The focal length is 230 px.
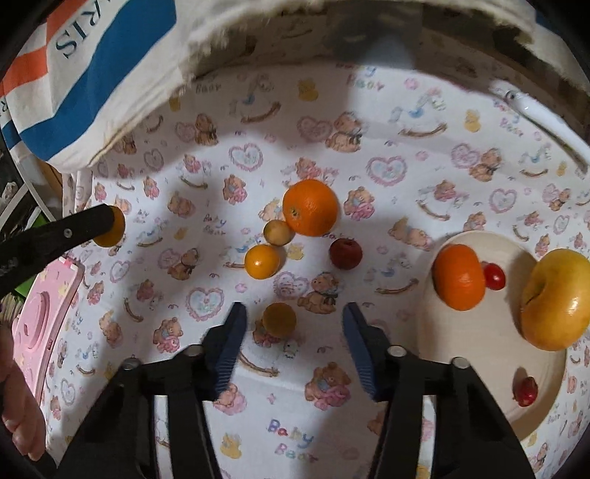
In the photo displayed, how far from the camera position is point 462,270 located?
12.3 centimetres

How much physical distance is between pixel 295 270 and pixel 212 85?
181 millimetres

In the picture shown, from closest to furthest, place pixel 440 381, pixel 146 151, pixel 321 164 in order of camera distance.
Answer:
pixel 440 381
pixel 321 164
pixel 146 151

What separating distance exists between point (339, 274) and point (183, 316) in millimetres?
136

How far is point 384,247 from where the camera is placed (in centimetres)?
19.7

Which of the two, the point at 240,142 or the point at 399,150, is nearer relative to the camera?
the point at 399,150

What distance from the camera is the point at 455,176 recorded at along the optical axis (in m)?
0.16

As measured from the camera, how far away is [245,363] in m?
0.14

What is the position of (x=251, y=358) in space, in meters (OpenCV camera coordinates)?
(-0.031, 0.078, 0.146)

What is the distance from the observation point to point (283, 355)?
14.6cm

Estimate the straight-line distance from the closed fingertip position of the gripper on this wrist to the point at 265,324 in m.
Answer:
0.03

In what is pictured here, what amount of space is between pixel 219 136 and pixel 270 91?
0.231 feet

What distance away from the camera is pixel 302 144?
180 mm

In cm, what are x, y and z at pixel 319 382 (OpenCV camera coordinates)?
(1.6, 9.0, 13.2)

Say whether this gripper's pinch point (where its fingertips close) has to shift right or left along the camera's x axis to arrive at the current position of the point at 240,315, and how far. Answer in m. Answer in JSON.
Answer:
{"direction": "left", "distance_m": 0.027}

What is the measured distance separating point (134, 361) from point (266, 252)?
0.13 meters

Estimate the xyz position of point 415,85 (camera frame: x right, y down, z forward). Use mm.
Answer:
(87, -119, 115)

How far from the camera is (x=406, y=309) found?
158 mm

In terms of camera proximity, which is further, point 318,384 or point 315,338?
point 315,338

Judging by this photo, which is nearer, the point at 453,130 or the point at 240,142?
the point at 453,130

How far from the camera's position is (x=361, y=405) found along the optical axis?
118 mm

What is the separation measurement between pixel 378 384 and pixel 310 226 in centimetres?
14.1

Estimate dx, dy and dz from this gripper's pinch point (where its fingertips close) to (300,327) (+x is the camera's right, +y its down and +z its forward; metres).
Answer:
(0.003, 0.021, 0.030)

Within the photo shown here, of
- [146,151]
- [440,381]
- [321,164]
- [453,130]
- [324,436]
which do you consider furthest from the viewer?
[146,151]

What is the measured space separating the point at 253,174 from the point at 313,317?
0.15 m

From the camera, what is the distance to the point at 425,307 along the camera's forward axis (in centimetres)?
13.5

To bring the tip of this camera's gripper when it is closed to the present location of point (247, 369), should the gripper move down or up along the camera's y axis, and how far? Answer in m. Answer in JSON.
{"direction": "down", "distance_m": 0.048}
